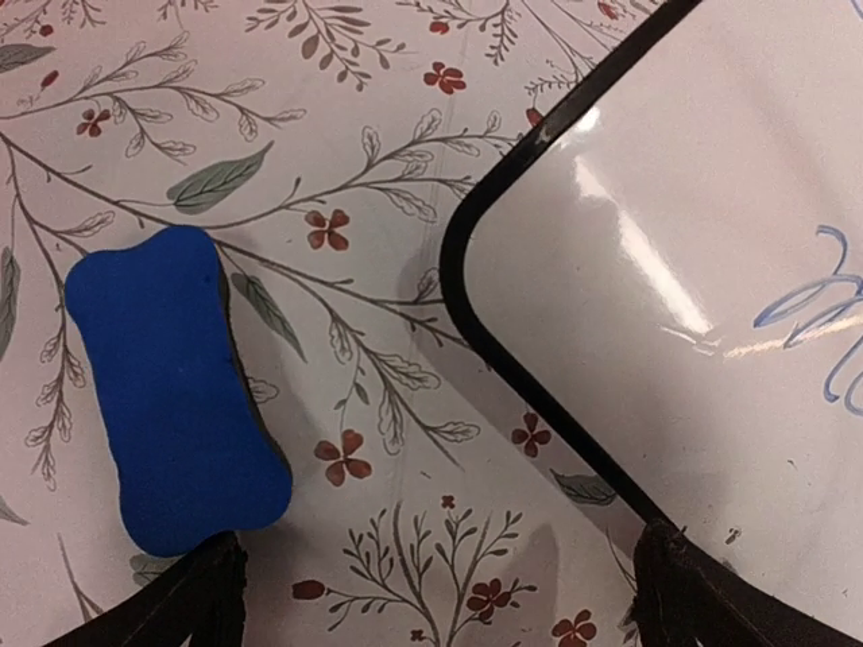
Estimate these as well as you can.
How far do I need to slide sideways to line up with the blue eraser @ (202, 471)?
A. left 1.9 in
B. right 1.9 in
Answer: A.
